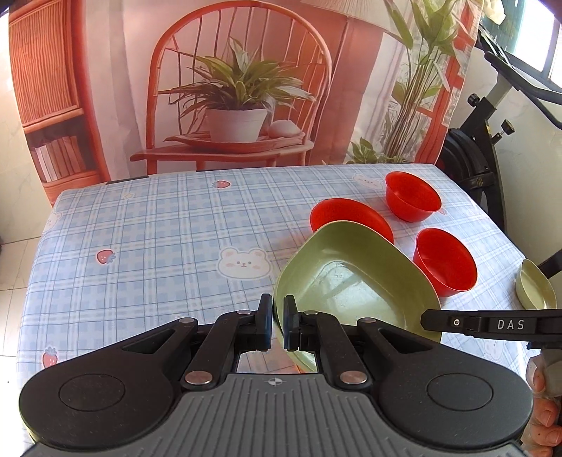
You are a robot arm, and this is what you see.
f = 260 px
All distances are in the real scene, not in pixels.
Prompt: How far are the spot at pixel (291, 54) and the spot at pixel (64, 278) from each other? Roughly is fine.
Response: 0.54 m

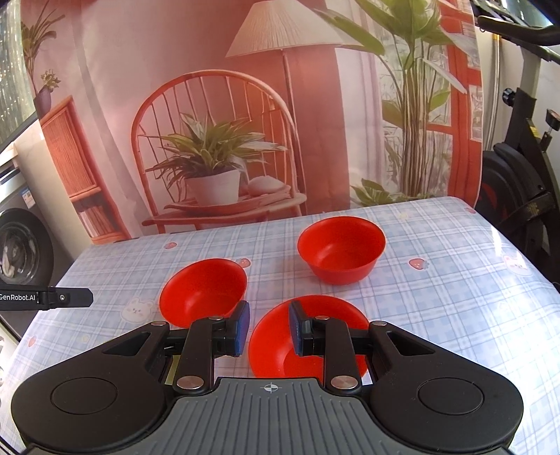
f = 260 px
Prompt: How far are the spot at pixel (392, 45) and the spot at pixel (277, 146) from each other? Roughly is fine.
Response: 0.37 m

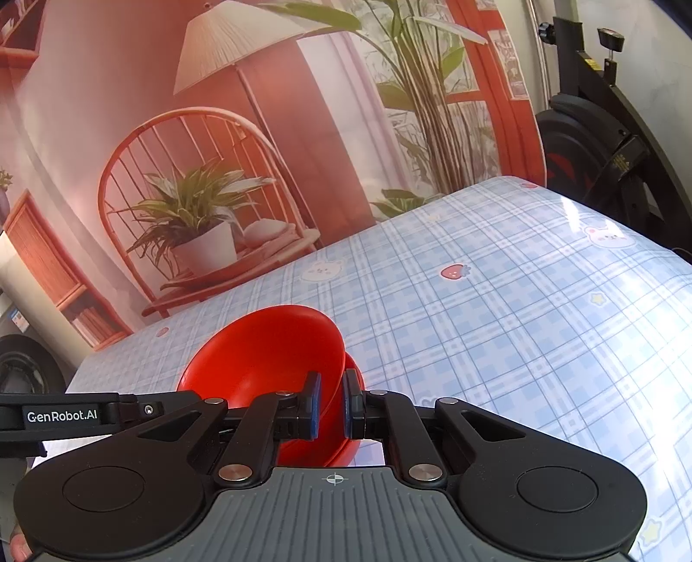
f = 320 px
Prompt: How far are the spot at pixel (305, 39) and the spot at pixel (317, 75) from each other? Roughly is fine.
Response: 0.07 m

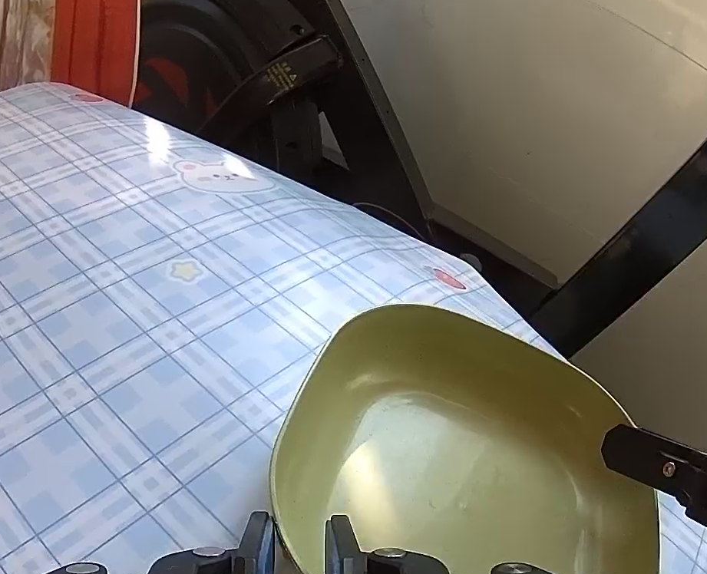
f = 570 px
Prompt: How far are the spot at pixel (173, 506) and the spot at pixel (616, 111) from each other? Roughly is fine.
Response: 0.67 m

